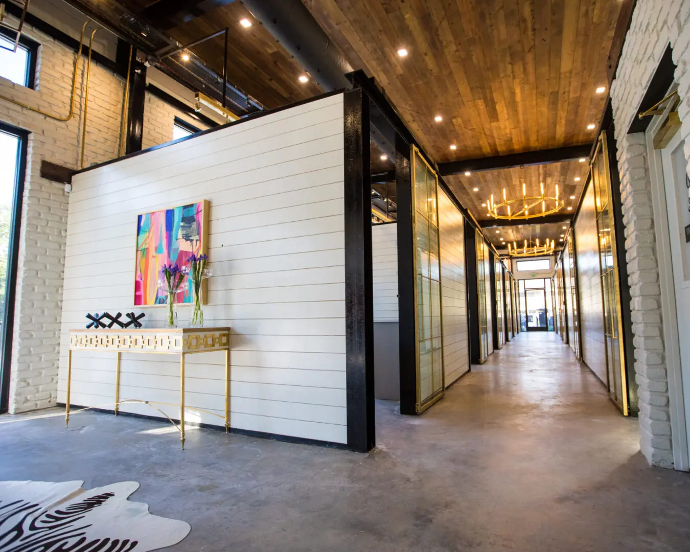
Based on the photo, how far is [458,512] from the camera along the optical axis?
2094mm

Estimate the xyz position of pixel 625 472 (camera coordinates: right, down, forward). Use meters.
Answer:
(1.85, 1.29, 2.63)

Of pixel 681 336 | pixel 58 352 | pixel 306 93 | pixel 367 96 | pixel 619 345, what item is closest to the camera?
pixel 681 336

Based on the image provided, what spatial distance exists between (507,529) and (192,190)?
3868 millimetres

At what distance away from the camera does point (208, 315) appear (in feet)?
12.9

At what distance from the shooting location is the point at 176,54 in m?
4.80

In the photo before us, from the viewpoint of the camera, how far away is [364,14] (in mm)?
4168

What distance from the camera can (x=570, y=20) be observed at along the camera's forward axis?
4.20 metres

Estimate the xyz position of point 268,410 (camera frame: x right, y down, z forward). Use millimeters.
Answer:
(-665, 1167, 3475)

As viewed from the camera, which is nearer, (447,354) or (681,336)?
(681,336)

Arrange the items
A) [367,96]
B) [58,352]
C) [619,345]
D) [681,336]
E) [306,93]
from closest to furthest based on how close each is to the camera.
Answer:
[681,336] < [367,96] < [619,345] < [58,352] < [306,93]

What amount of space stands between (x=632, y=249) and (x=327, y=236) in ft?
7.50

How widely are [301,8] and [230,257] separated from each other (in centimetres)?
248

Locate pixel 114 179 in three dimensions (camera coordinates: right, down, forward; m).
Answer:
(-2.76, -1.16, 4.79)

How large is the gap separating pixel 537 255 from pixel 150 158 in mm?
20978

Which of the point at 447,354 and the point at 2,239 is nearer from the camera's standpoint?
the point at 2,239

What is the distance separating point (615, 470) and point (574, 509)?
0.80 metres

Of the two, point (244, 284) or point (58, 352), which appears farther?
point (58, 352)

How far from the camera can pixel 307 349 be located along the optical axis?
3.35 meters

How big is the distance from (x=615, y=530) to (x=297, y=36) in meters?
4.40

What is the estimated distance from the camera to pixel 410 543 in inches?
71.6

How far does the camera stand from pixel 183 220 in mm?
4137

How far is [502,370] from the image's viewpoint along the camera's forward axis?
7676 millimetres
